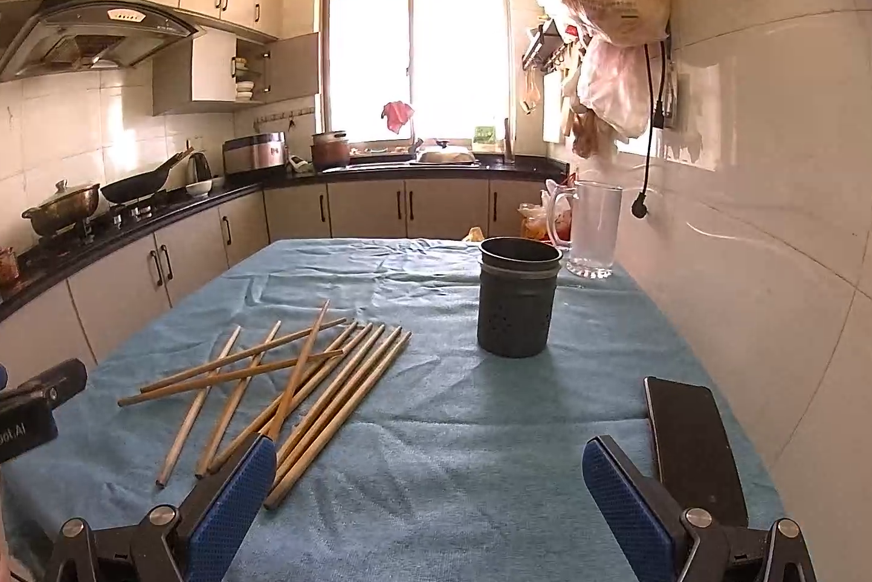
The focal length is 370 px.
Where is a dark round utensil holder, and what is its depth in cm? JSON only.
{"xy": [518, 270], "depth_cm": 31.6}
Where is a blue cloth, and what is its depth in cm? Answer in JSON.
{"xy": [444, 551], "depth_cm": 18.2}
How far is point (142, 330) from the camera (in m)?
0.40
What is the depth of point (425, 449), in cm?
25.5
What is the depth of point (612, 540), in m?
0.18
